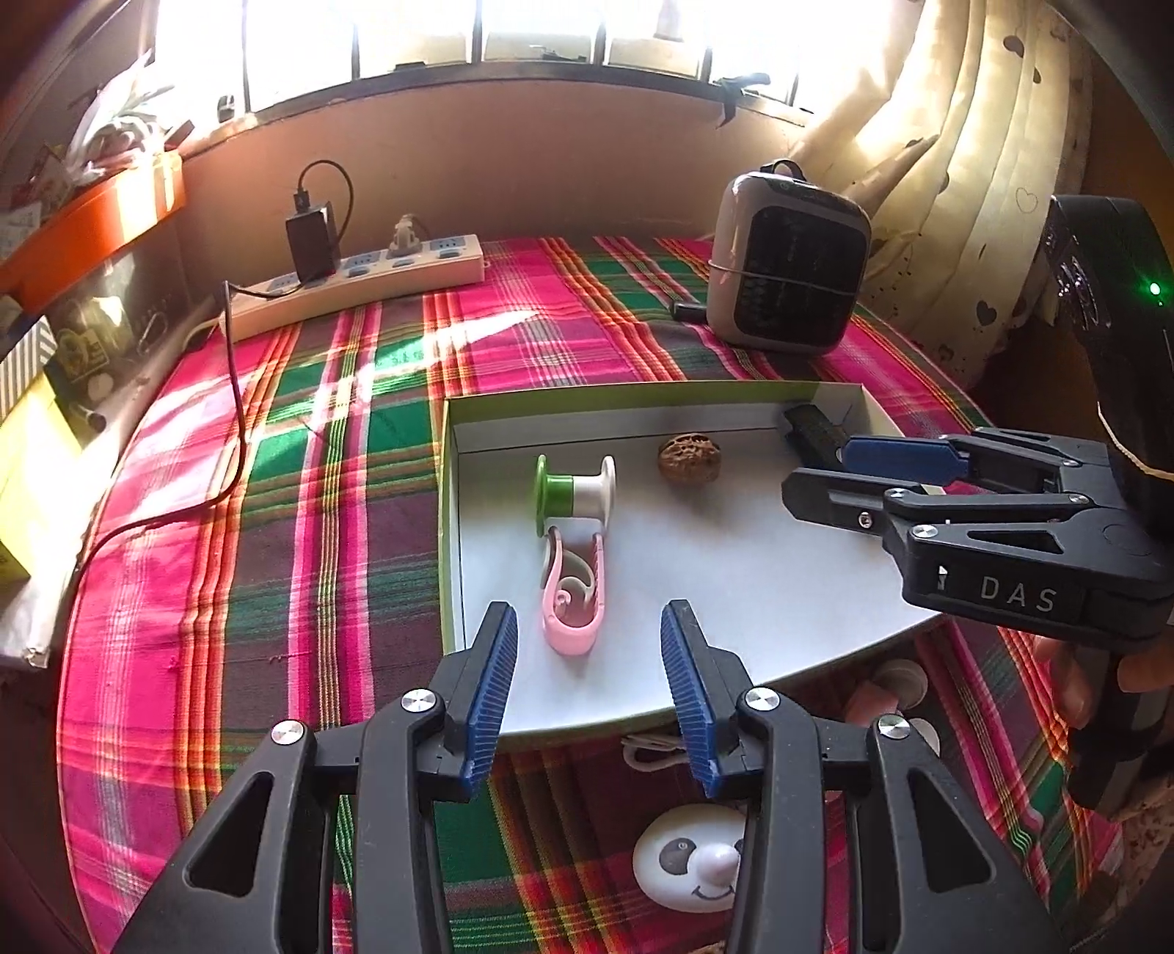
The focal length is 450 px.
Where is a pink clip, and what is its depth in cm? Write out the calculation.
Pixel: (572, 601)
Edges: (544, 589), (603, 595)
Apparent span = √((603 − 544)² + (595 − 589)²) = 59 px
Physical span ≈ 2.2 cm
Distance = focal length × physical span ÷ apparent span = 450 × 2.2 ÷ 59 = 16.8 cm
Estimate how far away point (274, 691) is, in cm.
13.6
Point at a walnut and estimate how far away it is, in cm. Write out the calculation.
Pixel: (690, 459)
Edges: (657, 459), (720, 459)
Apparent span = 720 − 657 = 63 px
Physical span ≈ 2.9 cm
Distance = focal length × physical span ÷ apparent span = 450 × 2.9 ÷ 63 = 20.7 cm
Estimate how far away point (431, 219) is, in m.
0.434
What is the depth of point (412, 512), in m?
0.196
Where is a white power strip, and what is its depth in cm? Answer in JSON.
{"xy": [446, 263], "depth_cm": 33.3}
